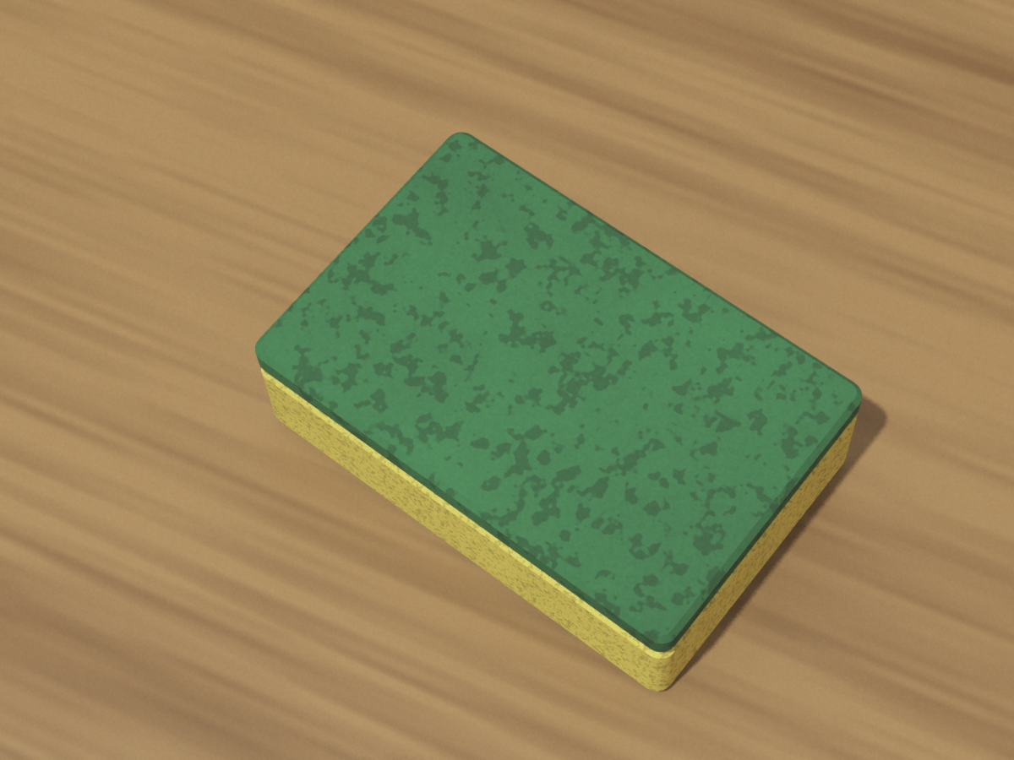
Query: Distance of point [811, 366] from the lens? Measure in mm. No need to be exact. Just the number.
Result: 330
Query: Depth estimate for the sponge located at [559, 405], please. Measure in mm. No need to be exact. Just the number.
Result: 328
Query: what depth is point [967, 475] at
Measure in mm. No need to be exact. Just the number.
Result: 349
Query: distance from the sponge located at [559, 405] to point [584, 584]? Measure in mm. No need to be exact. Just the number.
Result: 31
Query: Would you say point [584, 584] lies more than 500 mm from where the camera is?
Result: no
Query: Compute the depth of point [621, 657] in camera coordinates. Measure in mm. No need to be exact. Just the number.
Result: 328
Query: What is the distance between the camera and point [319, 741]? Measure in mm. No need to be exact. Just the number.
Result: 331
